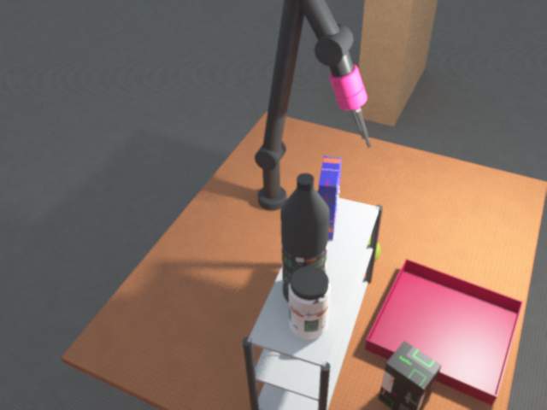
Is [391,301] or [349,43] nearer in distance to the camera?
[349,43]

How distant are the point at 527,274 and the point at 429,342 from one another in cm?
37.7

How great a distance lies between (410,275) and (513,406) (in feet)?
2.83

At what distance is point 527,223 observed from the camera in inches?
64.70

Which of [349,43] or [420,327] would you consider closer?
[349,43]

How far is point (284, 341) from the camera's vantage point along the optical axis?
41.35 inches

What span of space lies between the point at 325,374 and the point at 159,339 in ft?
1.78

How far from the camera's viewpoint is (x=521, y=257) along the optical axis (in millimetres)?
1549

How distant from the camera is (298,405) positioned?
4.084ft

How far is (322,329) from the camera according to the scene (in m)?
1.04

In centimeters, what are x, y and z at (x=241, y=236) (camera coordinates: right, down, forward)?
(-9.7, 9.4, 163.9)

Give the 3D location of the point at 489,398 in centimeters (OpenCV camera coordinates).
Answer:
(48.6, 43.6, 122.6)

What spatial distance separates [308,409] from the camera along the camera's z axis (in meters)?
1.24

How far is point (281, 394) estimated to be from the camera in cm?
126.5

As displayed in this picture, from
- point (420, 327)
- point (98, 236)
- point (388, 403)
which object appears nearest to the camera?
point (388, 403)

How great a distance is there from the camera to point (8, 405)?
6.672 feet

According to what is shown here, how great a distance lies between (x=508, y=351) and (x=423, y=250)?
38.1 cm

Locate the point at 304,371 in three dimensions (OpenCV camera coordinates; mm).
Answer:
(66, 354, 1153)

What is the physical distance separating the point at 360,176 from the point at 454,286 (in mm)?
509

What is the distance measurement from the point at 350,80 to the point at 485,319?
27.54 inches

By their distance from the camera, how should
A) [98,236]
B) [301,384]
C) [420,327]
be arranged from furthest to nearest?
[98,236], [420,327], [301,384]

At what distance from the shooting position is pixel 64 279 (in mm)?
2457

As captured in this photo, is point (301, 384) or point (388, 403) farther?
point (388, 403)
